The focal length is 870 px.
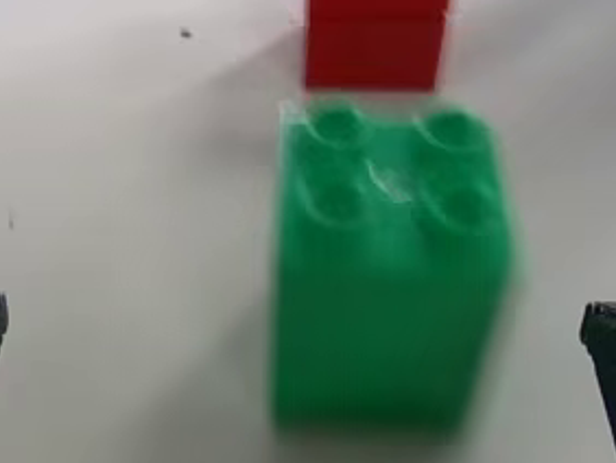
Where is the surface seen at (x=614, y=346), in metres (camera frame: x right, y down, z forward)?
(0.034, 0.013, 0.098)

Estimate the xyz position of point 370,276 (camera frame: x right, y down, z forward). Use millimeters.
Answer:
(8, 6, 117)

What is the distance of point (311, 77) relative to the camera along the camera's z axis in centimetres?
21.7

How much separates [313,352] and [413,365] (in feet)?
0.049

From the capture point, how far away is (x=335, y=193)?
122 mm

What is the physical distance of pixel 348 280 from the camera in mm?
118

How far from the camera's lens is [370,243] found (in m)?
0.119

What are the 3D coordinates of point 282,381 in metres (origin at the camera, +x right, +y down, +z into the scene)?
(-0.004, 0.023, 0.133)

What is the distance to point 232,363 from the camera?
0.144m

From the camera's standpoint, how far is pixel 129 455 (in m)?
0.130

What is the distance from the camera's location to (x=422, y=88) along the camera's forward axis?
0.217 m

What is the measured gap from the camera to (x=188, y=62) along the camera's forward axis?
0.228m

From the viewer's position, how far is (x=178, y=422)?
135 mm
